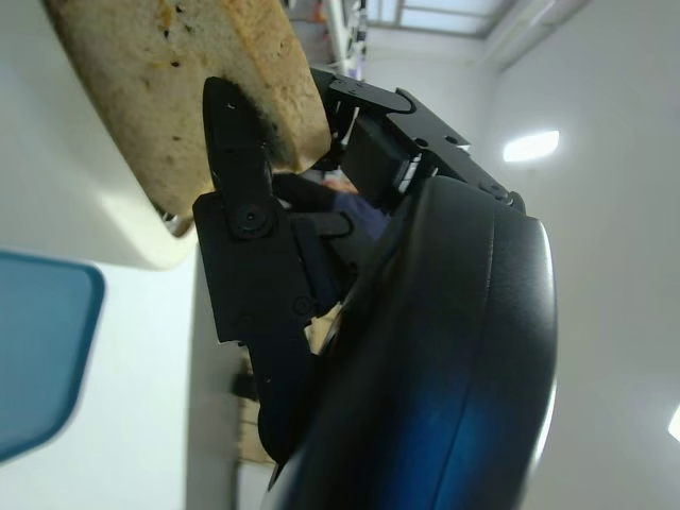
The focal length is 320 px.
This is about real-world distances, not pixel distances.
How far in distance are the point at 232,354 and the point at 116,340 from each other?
2.63 m

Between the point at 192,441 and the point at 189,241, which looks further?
the point at 192,441

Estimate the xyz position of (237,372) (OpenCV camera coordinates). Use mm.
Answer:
(-898, 1163, 3067)

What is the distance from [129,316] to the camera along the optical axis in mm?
399

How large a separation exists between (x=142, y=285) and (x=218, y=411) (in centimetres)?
278.7

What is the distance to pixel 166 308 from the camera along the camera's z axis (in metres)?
0.47

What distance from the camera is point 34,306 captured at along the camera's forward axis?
0.886 ft

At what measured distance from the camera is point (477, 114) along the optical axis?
3.97 meters

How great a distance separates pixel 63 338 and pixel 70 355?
2.1 cm

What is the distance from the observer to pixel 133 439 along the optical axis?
0.45 metres

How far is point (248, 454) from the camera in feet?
11.59

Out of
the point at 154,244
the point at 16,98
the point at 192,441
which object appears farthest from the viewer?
the point at 192,441

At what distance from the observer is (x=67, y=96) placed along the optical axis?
0.350ft

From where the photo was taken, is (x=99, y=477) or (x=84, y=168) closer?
(x=84, y=168)

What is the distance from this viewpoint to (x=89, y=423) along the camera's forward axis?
0.37 meters

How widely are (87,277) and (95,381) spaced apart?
134 mm

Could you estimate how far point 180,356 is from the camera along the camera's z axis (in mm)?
545

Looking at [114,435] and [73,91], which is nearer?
[73,91]

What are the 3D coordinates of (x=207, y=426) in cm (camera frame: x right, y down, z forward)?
(-99.0, 140.7, 255.9)

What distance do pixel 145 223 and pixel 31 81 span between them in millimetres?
77

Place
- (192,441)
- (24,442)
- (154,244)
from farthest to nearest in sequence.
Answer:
(192,441) > (24,442) > (154,244)

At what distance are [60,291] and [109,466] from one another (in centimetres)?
27.5

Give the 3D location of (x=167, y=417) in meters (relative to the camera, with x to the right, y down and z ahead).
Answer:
(-0.276, 0.279, 0.537)
